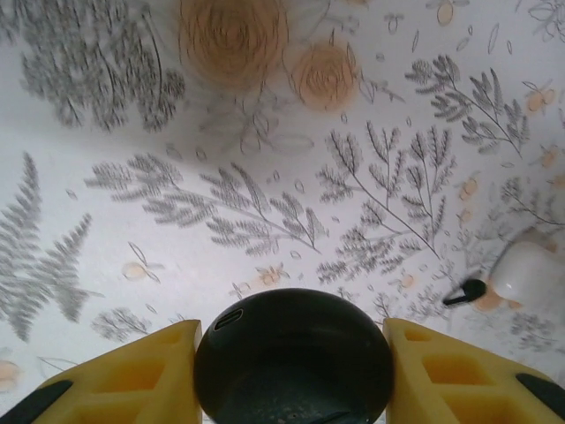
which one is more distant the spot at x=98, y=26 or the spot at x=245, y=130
the spot at x=245, y=130
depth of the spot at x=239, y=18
approx. 12.3 cm
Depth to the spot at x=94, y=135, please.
approx. 12.1 cm
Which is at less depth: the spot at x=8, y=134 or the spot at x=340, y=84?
the spot at x=8, y=134
